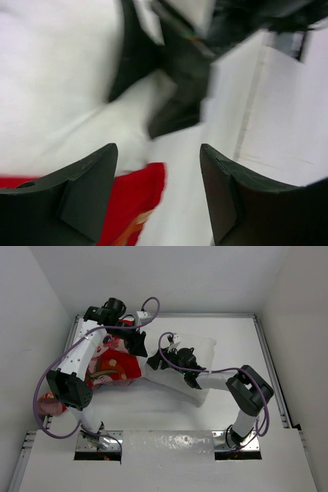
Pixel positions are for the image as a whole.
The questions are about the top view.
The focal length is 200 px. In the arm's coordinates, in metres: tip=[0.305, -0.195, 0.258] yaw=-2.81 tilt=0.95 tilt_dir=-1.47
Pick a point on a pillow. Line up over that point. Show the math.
Pillow: at (51, 77)
Spot straight below the gripper: (122, 136)
Error right in the picture ≈ -0.123 m
Error up in the picture ≈ 0.104 m
Picture right, in the arm's axes = (cos(yaw), sin(yaw)) = (cos(-2.81), sin(-2.81)) = (-0.946, -0.326)
Picture up, in the arm's axes = (-sin(yaw), cos(yaw)) = (0.326, -0.946)
Move = error right · picture right + error up · picture up = -0.123 · (-0.946, -0.326) + 0.104 · (0.326, -0.946) = (0.150, -0.058) m
Goal = tip + move = (0.305, -0.195) + (0.150, -0.058) = (0.455, -0.253) m
Length of the move = √(0.150² + (-0.058)²) = 0.161 m
Lined up already (within 0.02 m)? 0.161 ≥ 0.02, so no
